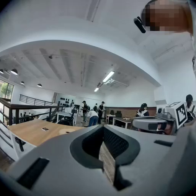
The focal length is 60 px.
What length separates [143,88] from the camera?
91.57 inches

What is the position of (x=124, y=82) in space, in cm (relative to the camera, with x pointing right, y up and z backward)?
(183.3, 106.5, -374.4)

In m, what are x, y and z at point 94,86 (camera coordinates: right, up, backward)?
(-0.306, 1.228, -5.987)

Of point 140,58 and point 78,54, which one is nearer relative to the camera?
point 140,58

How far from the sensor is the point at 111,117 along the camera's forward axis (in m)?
4.66

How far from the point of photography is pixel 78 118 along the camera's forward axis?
516.2cm

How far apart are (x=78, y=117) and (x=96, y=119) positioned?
348.3cm

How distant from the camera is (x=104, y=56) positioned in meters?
0.93

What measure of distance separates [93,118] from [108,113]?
11.480 ft

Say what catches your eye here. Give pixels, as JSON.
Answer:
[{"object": "box", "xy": [45, 129]}]

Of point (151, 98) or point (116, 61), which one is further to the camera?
point (151, 98)

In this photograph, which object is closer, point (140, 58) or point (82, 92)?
point (140, 58)

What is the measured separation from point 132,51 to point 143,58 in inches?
16.26

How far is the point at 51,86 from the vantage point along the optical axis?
5.48 m

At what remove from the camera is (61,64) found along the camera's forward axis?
11.119ft

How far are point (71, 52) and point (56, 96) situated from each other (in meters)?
5.21

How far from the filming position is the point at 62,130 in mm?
667

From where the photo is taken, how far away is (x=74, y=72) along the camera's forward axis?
13.596ft
